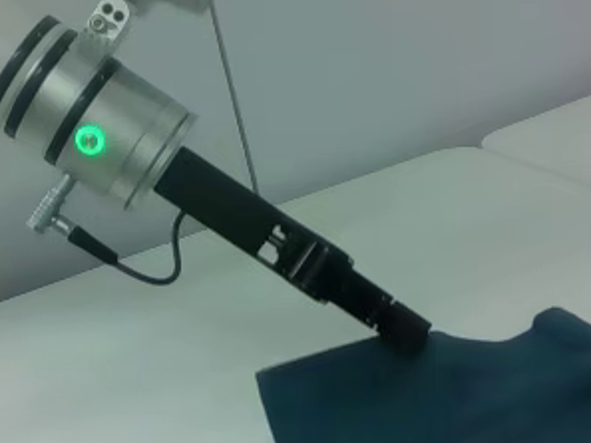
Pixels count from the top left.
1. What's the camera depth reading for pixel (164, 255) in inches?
The distance from the camera to pixel (164, 255) is 34.9 in.
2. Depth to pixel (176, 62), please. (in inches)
Pixel (176, 62) sits 35.0 in from the camera.
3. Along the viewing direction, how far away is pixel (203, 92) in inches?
Pixel (203, 92) sits 35.6 in from the camera.
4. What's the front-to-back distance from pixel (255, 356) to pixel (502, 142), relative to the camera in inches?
Depth-wise, pixel (502, 142) exceeds pixel (255, 356) by 10.0 in.
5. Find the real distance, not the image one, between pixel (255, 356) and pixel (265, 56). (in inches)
A straight line from pixel (255, 356) to pixel (265, 56) would be 11.8 in long.
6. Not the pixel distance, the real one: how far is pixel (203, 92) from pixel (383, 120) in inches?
Measured in 3D, the distance from pixel (203, 92) to pixel (383, 120) is 5.9 in.
